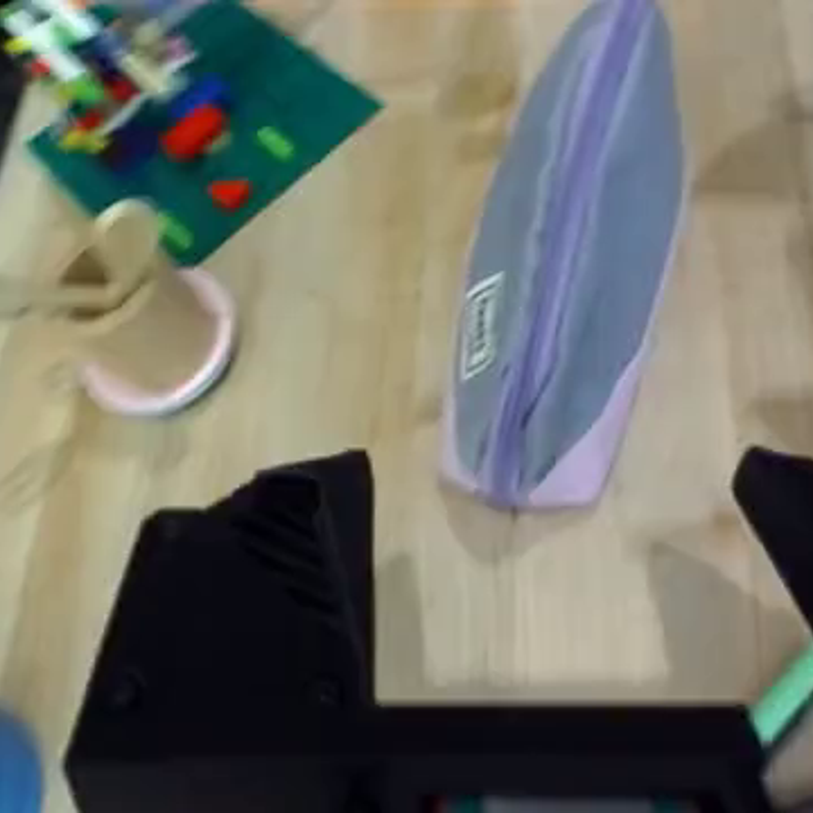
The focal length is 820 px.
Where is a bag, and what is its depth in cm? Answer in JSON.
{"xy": [570, 269], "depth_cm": 28.3}
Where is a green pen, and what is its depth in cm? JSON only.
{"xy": [793, 692], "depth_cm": 29.3}
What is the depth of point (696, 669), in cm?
31.2
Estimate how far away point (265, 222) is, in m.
0.447
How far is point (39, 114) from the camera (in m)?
0.523
